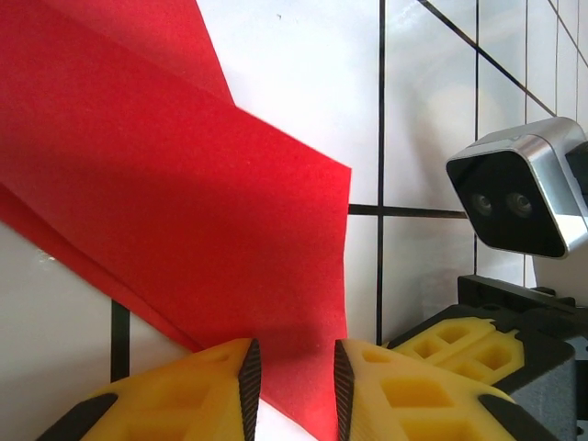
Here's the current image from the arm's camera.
**What is the depth value of the folded red sheet at (175,211)?**
about 3.4 in

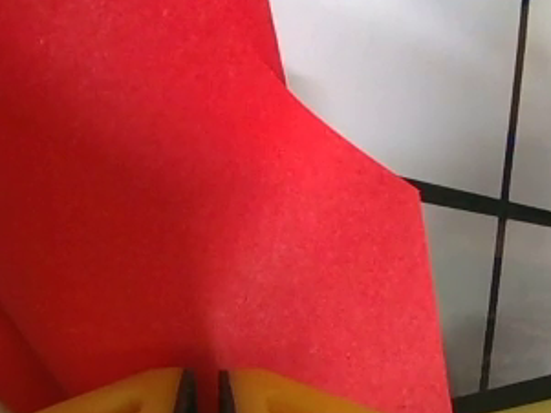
**What is the depth value of the paper at (90,99)?**
about 3.0 in

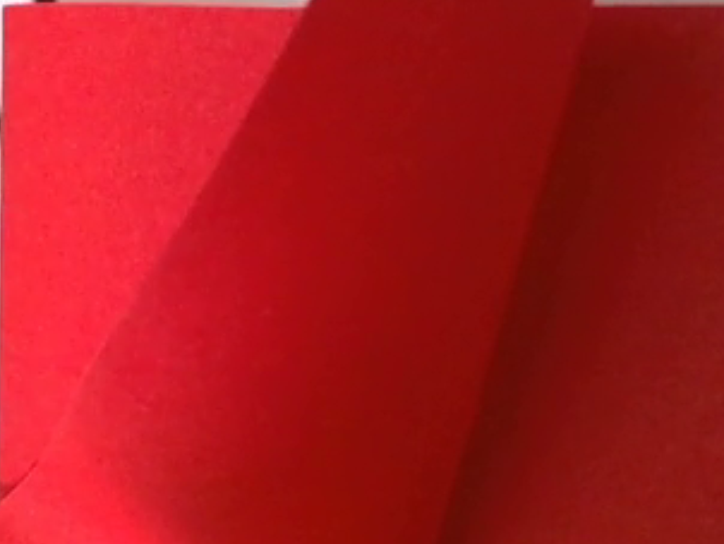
**What is the depth value of the paper at (377,331)?**
about 3.0 in

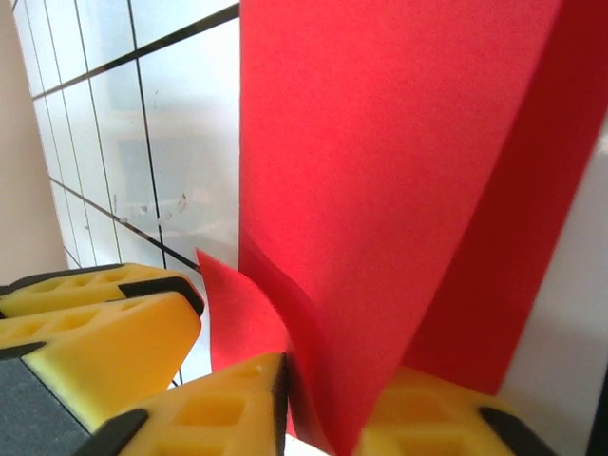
**What is the depth value of the paper at (380,152)?**
about 2.9 in

